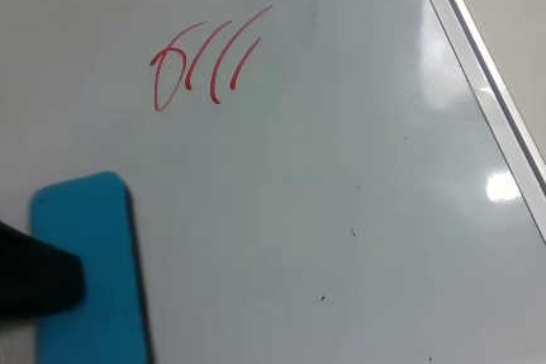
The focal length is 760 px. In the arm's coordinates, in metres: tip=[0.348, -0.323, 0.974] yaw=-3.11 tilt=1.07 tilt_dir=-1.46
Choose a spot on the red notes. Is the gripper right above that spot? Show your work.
Red notes: pixel (209, 64)
Spot straight below the gripper: below the picture
Offset right in the picture: about -0.082 m
Offset up in the picture: about 0.290 m
Picture right, in the arm's axes = (cos(yaw), sin(yaw)) = (cos(-3.11), sin(-3.11)) = (-1.000, -0.032)
Picture up, in the arm's axes = (-sin(yaw), cos(yaw)) = (0.032, -1.000)
Move = offset right * picture right + offset up * picture up = -0.082 * (-1.000, -0.032) + 0.290 * (0.032, -1.000) = (0.091, -0.287) m
Goal = tip + move = (0.348, -0.323) + (0.091, -0.287) = (0.439, -0.610) m
Length of the move = sqrt(0.091^2 + (-0.287)^2) = 0.301 m
Lined up (within 0.02 m)? 0.301 >= 0.02, so no
